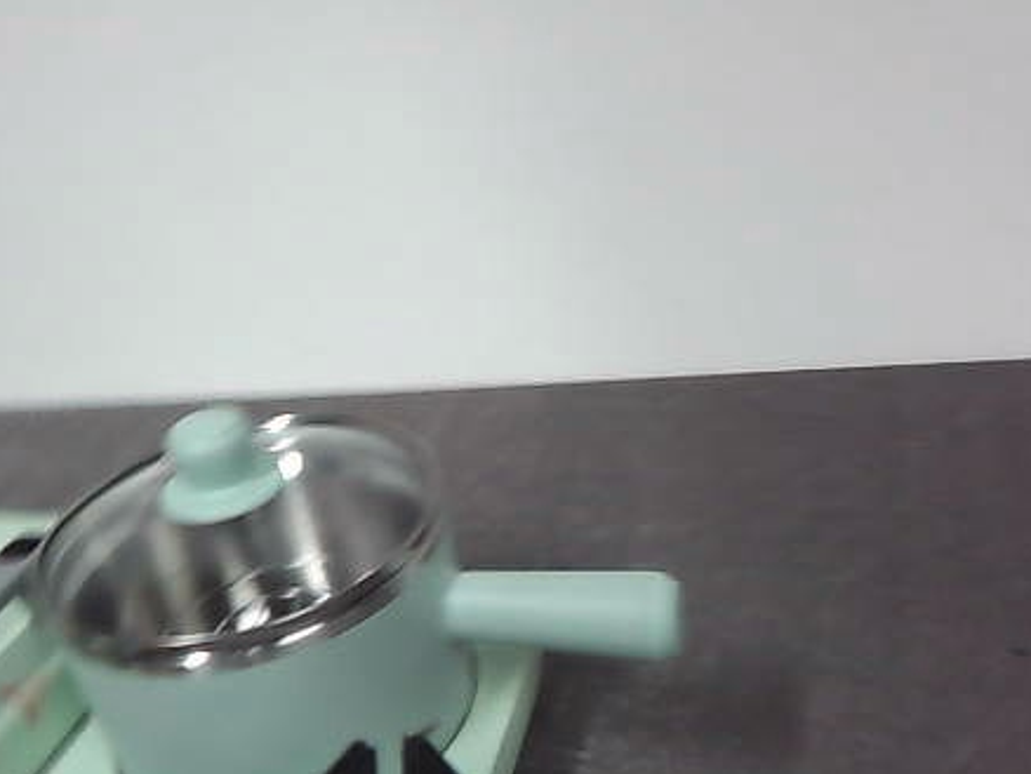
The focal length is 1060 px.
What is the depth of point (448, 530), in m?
0.401
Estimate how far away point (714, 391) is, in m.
0.731
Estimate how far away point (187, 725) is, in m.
0.363
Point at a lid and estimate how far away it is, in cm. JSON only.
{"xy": [321, 542], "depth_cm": 44.0}
